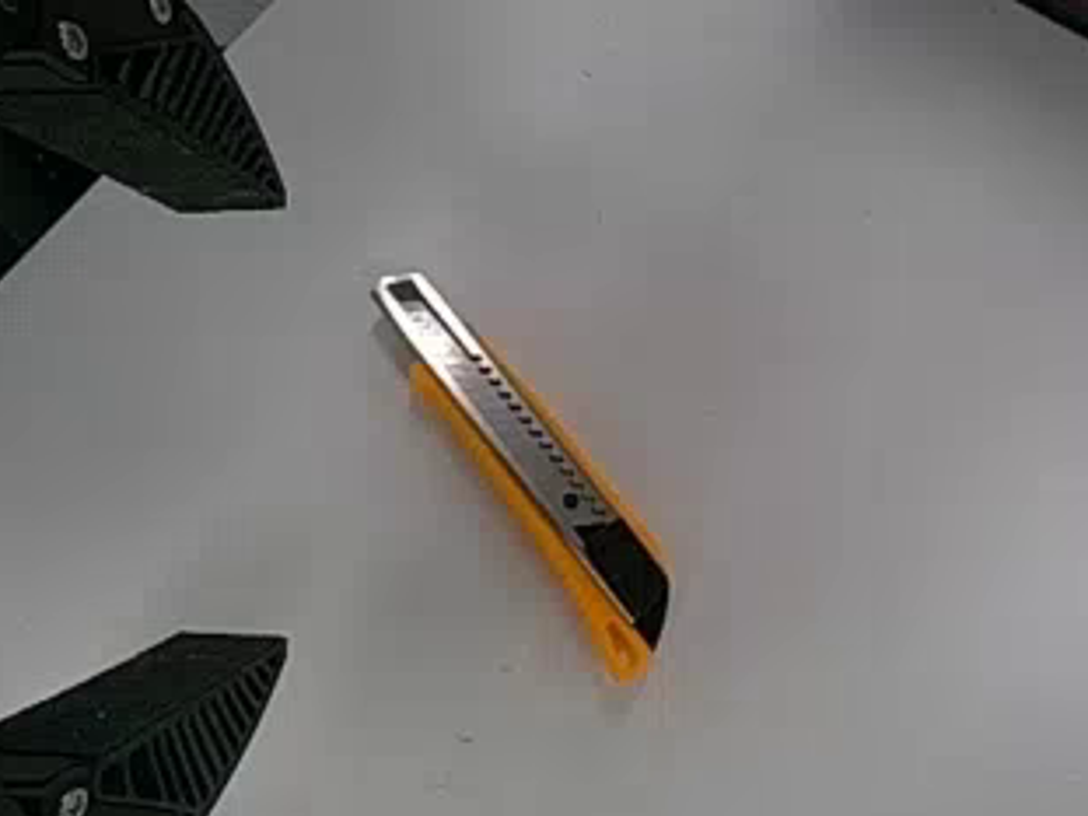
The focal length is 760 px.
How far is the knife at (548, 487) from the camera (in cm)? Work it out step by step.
True size ≈ 15.0 cm
Endpoints: (401, 274), (656, 642)
Size in the image = √((656 - 401)² + (642 - 274)²) = 448 px
Distance = focal length · true size / size in the image = 760 · 15.0 / 448 = 25.4 cm
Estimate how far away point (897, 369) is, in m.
0.303
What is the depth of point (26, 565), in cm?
22.4
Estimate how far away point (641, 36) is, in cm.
33.5
